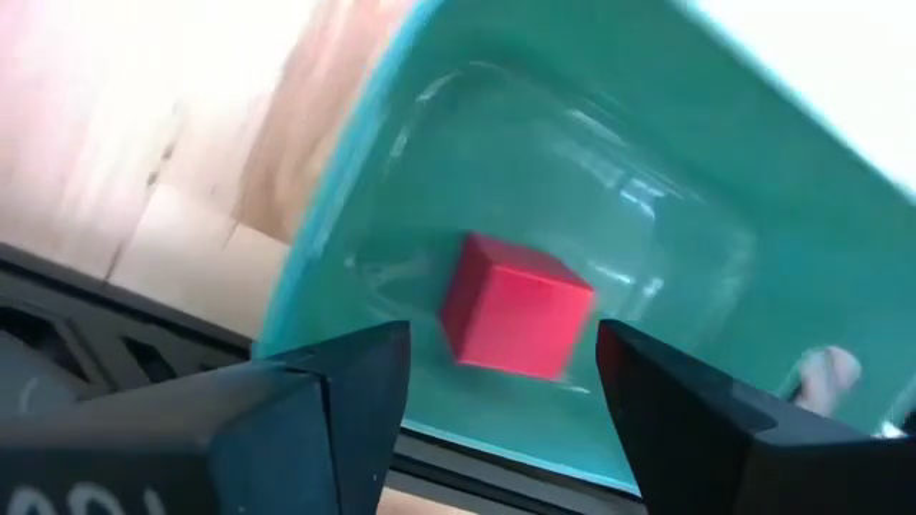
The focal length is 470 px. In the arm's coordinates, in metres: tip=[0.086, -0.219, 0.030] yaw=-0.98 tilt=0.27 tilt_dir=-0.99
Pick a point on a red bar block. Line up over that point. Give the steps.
Red bar block: pixel (513, 315)
Going straight down, the gripper lands at: (489, 320)
Gap right in the image ≈ 0.006 m
Gap up in the image ≈ 0.001 m
Image right, in the arm's axes = (cos(yaw), sin(yaw)) = (cos(-0.98), sin(-0.98)) = (0.557, -0.830)
Image up, in the arm's axes = (-sin(yaw), cos(yaw)) = (0.830, 0.557)
Move = gap right × image right + gap up × image up = 0.006 × (0.557, -0.830) + 0.001 × (0.830, 0.557) = (0.004, -0.004) m
New position = tip + move = (0.086, -0.219) + (0.004, -0.004) = (0.090, -0.223) m
Length of the move = √(0.004² + (-0.004)²) = 0.006 m
Lined up already (within 0.02 m)? 0.006 < 0.02, so yes
